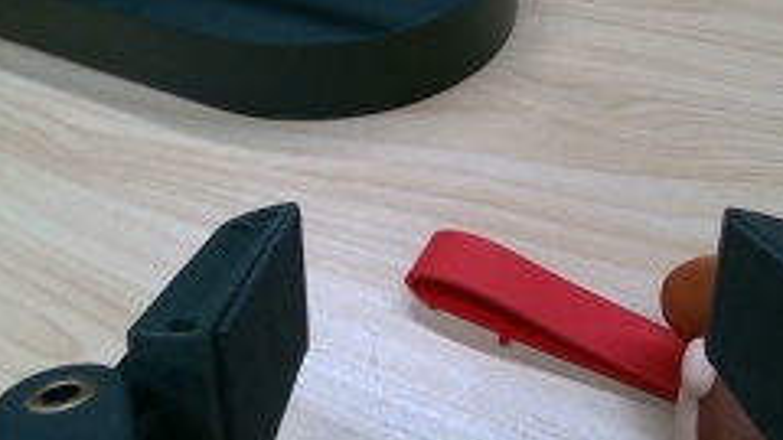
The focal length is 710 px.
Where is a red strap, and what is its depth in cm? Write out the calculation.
Pixel: (471, 278)
Endpoints: (535, 348), (568, 281)
Size in the image = sqrt((568 - 535)^2 + (348 - 281)^2) = 75 px
Actual size: about 1.8 cm
Depth = focal length * actual size / size in the image = 710 * 1.8 / 75 = 17.0 cm
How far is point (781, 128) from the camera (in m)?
0.23
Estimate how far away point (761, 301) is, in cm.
9.0
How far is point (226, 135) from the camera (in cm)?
23.1
